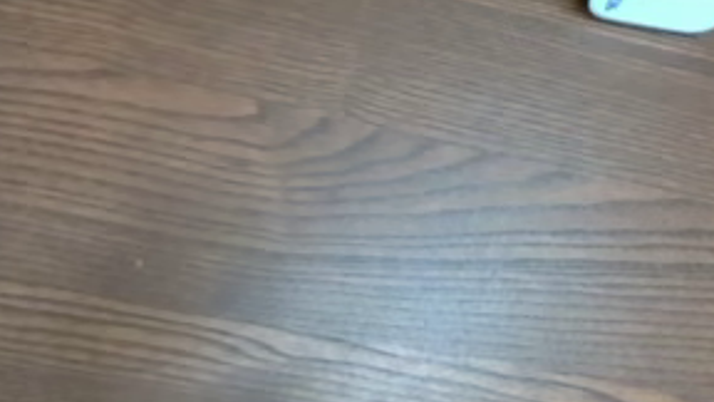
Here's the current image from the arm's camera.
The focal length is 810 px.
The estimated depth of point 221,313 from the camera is 17.0 in.
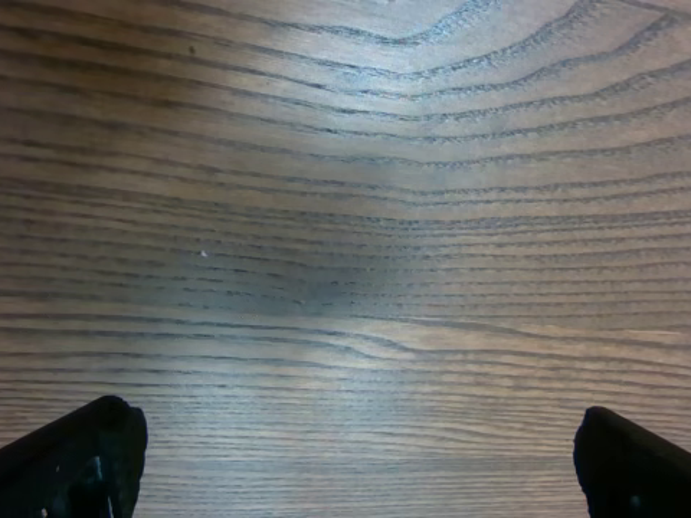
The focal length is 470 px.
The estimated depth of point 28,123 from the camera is 5.3 in.
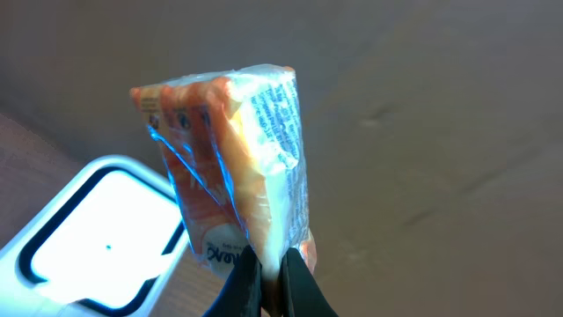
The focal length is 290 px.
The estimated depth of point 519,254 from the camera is 10.1 in.
